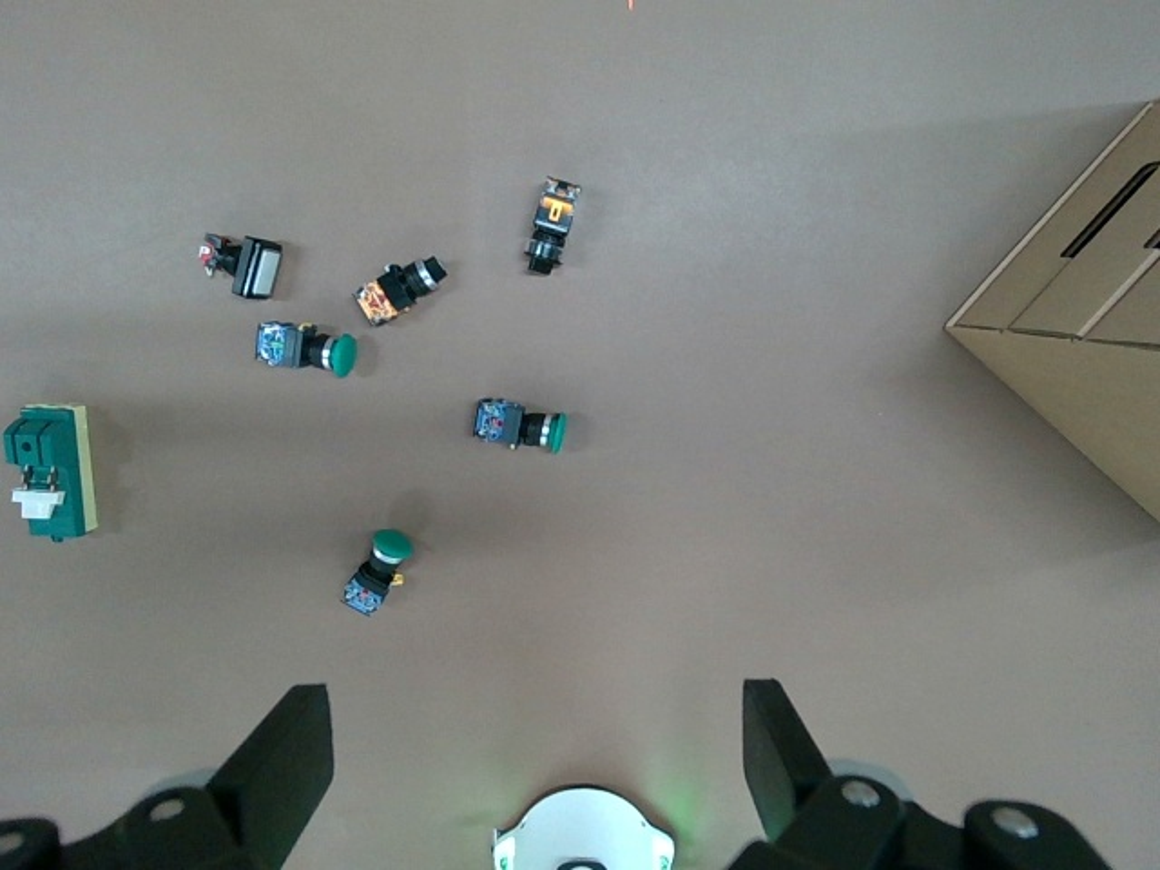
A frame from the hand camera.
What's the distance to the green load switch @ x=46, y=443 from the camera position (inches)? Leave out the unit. 23.7
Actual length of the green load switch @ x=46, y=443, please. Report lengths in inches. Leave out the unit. 5.0
